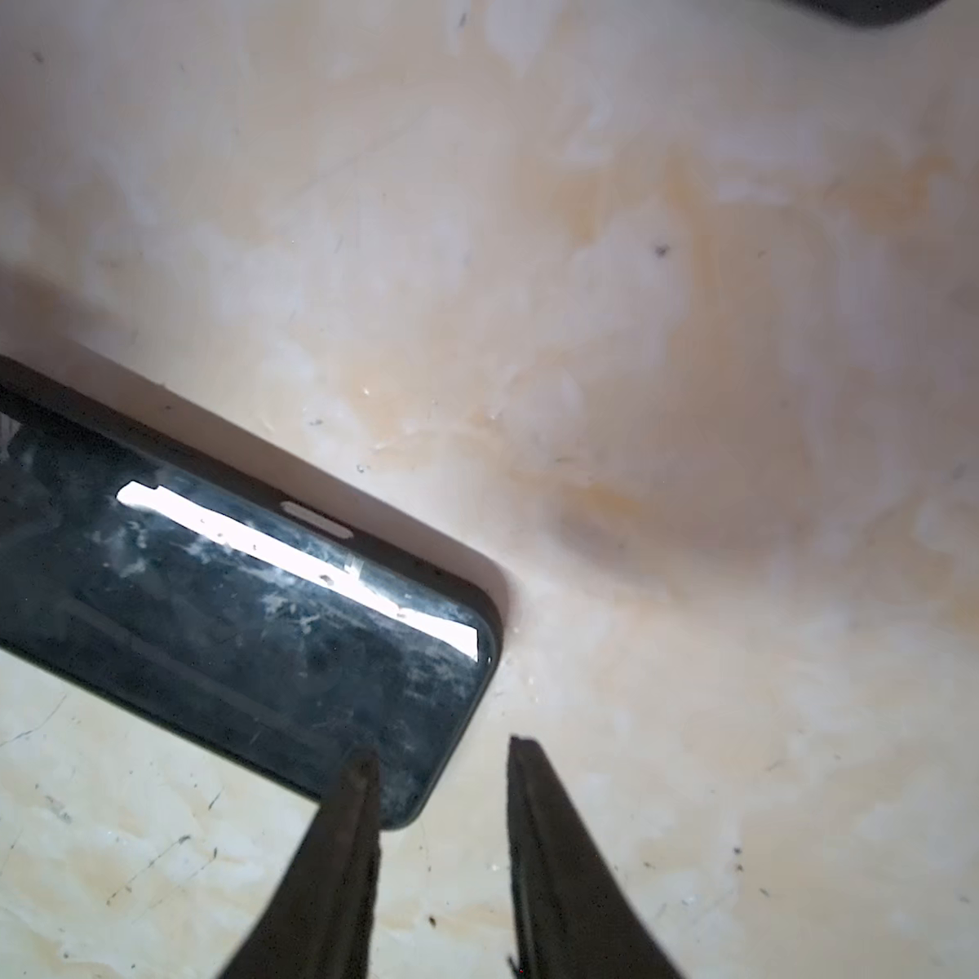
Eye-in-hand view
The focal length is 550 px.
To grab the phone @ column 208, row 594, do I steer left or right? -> I'd say left.
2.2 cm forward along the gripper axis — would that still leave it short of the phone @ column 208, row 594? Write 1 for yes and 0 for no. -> 1
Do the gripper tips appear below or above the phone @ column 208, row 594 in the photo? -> In the photo, the gripper tips are below the phone @ column 208, row 594.
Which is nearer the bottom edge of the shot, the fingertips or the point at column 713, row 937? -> The point at column 713, row 937 is closer to the bottom edge than the fingertips.
